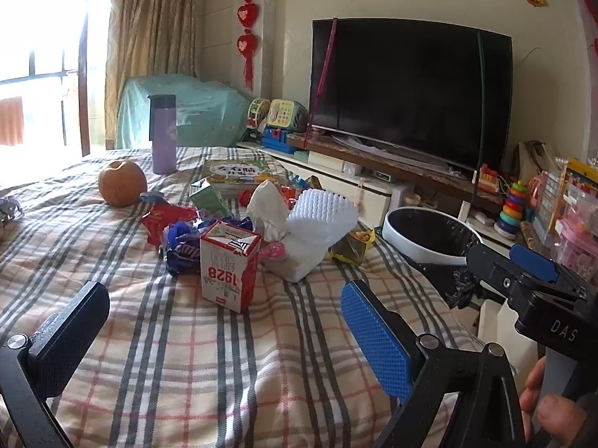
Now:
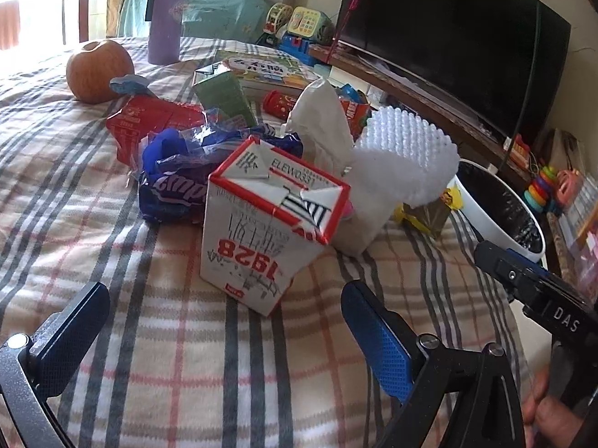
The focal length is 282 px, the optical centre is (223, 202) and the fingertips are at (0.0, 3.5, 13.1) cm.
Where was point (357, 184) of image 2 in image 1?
[291, 240]
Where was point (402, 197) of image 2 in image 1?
[319, 243]
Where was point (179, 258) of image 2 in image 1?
[190, 288]
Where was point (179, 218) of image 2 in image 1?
[188, 270]
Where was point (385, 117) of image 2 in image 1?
[304, 197]
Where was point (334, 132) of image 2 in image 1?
[276, 212]
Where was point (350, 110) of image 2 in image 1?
[297, 195]
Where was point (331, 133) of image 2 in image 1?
[274, 213]
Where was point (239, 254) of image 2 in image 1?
[218, 274]
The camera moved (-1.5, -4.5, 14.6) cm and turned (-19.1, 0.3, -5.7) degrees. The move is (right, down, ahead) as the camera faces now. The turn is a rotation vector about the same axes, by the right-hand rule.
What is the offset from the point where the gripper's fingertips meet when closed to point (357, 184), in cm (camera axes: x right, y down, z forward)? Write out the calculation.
In image 1: (291, 240)
Lens distortion: too large to triangulate
Estimated depth ≈ 19.5 cm
Right of the camera ≈ 10.1 cm
Down from the camera ≈ -1.4 cm
From the fingertips = (right, down, depth) - fingertips = (10.1, -1.4, 19.5) - (0.0, 3.5, 13.1) = (10.1, -4.9, 6.4) cm
Between the fingers? no
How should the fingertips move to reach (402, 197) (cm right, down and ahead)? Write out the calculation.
In image 1: (319, 243)
Lens distortion: too large to triangulate
Estimated depth ≈ 17.2 cm
Right of the camera ≈ 12.8 cm
Down from the camera ≈ -0.4 cm
From the fingertips = (right, down, depth) - fingertips = (12.8, -0.4, 17.2) - (0.0, 3.5, 13.1) = (12.8, -3.9, 4.1) cm
Between the fingers? no
